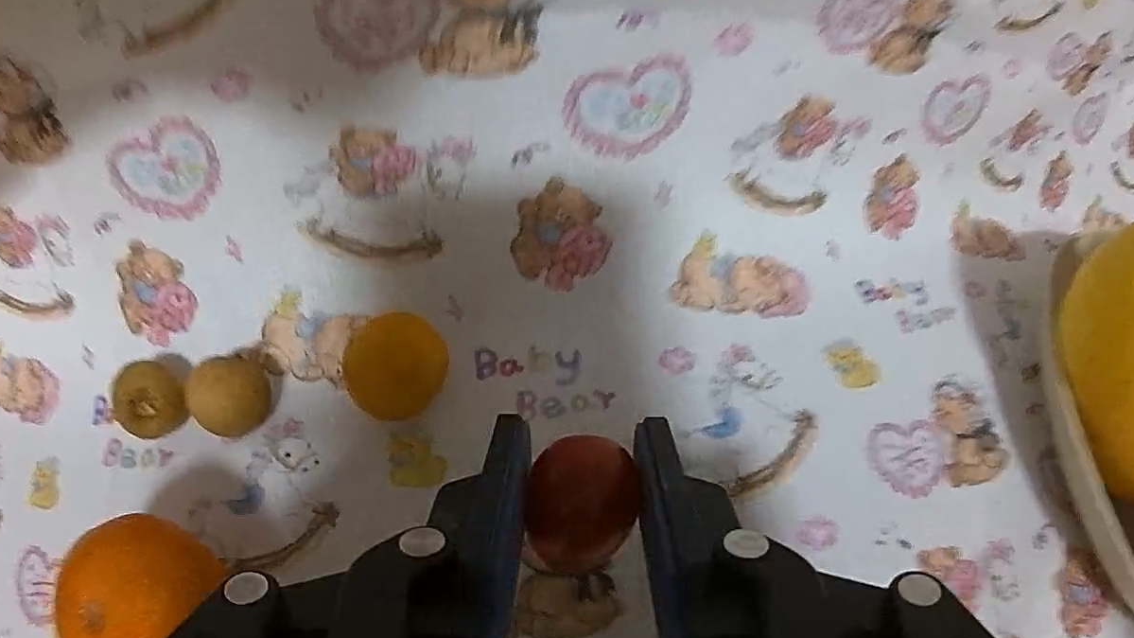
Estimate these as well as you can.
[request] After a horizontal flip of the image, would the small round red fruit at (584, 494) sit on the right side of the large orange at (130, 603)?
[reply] No.
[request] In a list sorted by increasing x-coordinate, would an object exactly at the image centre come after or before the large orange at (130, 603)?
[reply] After.
